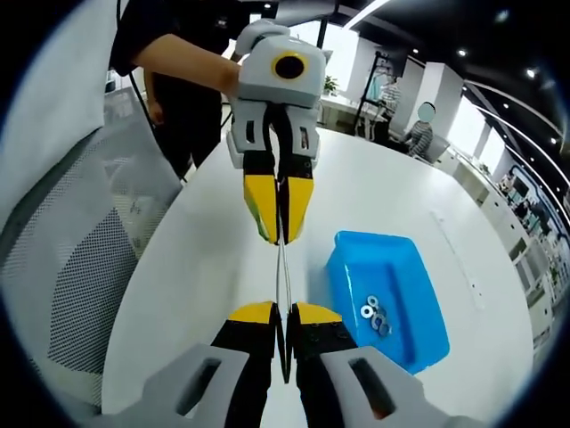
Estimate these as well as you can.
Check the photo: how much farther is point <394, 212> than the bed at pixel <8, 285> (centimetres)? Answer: bed not found
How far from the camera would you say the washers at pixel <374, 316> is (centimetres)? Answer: 18
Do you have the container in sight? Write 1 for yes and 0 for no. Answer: 1
